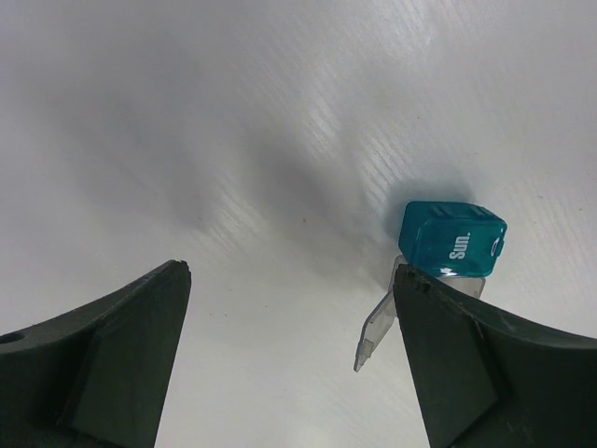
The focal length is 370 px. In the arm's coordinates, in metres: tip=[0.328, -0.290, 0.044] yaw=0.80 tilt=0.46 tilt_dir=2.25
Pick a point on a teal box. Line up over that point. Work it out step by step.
Teal box: pixel (449, 238)
Spot straight below the gripper: (288, 241)
Error right in the picture ≈ 0.067 m
Error up in the picture ≈ 0.010 m
Picture right, in the arm's axes = (cos(yaw), sin(yaw)) = (cos(0.80), sin(0.80)) = (0.697, 0.717)
Picture up, in the arm's axes = (-sin(yaw), cos(yaw)) = (-0.717, 0.697)
Move = error right * picture right + error up * picture up = 0.067 * (0.697, 0.717) + 0.010 * (-0.717, 0.697) = (0.040, 0.055) m
Goal = tip + move = (0.328, -0.290) + (0.040, 0.055) = (0.368, -0.235) m
Length of the move = sqrt(0.040^2 + 0.055^2) = 0.068 m
Lined up before the move (within 0.02 m)? 0.068 >= 0.02, so no
